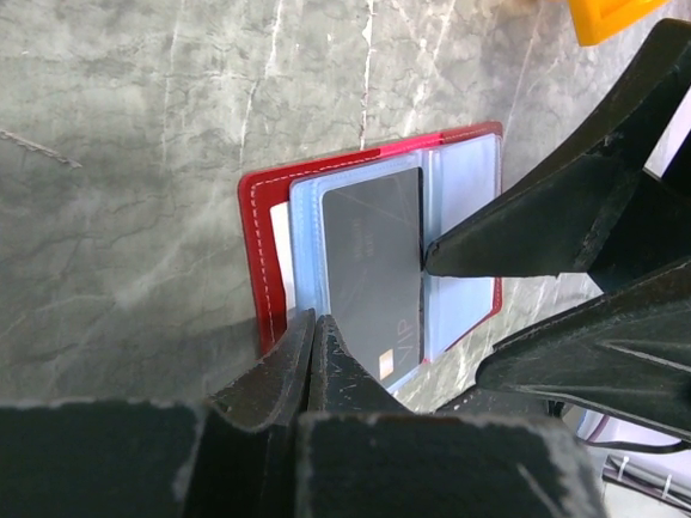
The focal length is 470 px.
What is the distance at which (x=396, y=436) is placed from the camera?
3.2 cm

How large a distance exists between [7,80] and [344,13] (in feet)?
0.328

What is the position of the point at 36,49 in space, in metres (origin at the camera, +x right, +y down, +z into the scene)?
(-0.061, -0.042, 0.091)

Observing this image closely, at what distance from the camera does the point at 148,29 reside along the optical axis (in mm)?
106

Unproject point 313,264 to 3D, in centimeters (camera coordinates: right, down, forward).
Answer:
(-1.0, 0.2, 15.1)

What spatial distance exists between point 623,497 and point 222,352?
858 mm

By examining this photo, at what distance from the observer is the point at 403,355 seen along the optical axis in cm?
19.4

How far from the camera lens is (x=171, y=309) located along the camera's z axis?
0.123 meters

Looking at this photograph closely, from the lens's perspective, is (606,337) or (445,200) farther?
(445,200)

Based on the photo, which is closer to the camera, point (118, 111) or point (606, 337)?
point (118, 111)

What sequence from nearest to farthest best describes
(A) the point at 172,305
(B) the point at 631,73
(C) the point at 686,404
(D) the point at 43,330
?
1. (D) the point at 43,330
2. (A) the point at 172,305
3. (C) the point at 686,404
4. (B) the point at 631,73

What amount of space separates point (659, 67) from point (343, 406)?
0.164 metres

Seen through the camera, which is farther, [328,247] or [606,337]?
[328,247]

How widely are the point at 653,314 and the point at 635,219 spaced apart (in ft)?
0.253

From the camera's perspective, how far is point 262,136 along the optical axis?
0.135 m

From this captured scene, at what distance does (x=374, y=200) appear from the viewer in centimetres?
16.5

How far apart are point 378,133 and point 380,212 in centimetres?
3.0

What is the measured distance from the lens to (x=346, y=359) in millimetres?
101

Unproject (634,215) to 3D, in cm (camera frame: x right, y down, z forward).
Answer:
(11.5, -1.7, 18.7)

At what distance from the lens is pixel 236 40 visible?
4.85 inches

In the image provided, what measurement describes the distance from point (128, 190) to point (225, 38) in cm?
4.7

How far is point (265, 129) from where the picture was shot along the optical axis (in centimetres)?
13.6

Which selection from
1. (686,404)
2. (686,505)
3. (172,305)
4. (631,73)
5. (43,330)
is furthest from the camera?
(686,505)
